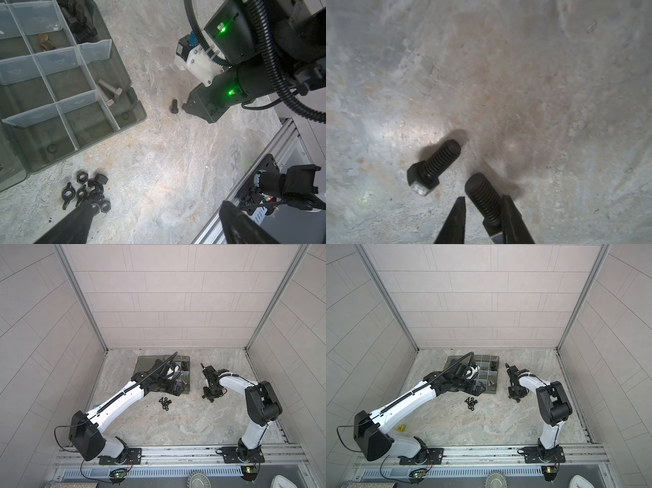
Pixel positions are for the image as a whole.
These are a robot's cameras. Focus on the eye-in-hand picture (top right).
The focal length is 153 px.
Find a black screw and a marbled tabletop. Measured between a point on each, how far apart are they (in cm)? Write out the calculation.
Black screw: at (481, 201), depth: about 9.4 cm
Marbled tabletop: at (508, 64), depth: about 7.8 cm
Difference across the image: about 7.4 cm
Depth difference = 9.4 - 7.8 = 1.6 cm
Total distance = sqrt(difference across the image^2 + depth difference^2) = sqrt(7.4^2 + 1.6^2) = 7.6 cm
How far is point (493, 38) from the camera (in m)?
0.073
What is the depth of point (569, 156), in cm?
10.0
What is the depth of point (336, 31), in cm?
7.1
